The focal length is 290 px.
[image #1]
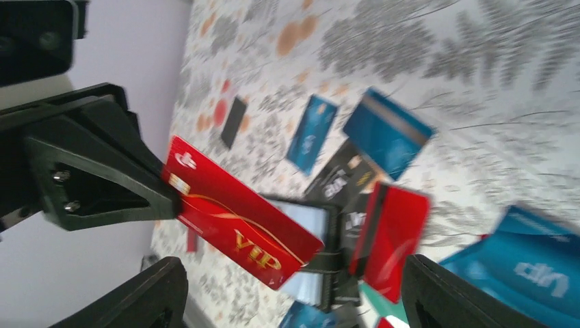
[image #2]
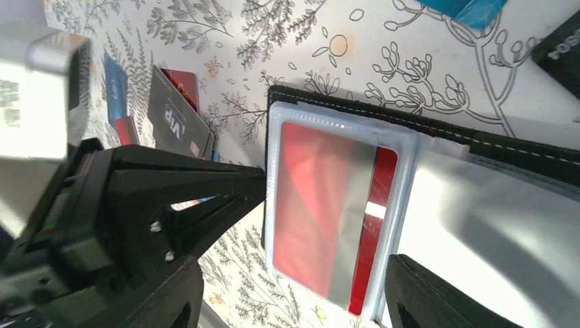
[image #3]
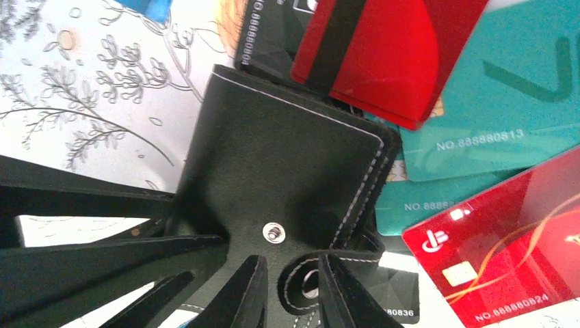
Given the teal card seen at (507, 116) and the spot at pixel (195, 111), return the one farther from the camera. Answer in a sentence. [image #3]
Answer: Of the pair the teal card seen at (507, 116) and the spot at pixel (195, 111), the one farther out is the spot at pixel (195, 111).
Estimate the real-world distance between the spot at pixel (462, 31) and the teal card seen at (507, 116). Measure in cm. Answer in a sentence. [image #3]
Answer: Measured in 3D, the distance from the spot at pixel (462, 31) to the teal card seen at (507, 116) is 3.3 cm.
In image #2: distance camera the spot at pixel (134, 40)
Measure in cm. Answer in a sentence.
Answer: The picture puts the spot at pixel (134, 40) at a depth of 25.4 cm.
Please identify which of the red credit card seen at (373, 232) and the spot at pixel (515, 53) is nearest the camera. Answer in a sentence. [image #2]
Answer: Between the red credit card seen at (373, 232) and the spot at pixel (515, 53), the one closer to the camera is the spot at pixel (515, 53).
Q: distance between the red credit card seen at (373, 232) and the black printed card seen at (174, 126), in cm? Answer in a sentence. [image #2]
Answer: The 3D distance between the red credit card seen at (373, 232) and the black printed card seen at (174, 126) comes to 18.1 cm.
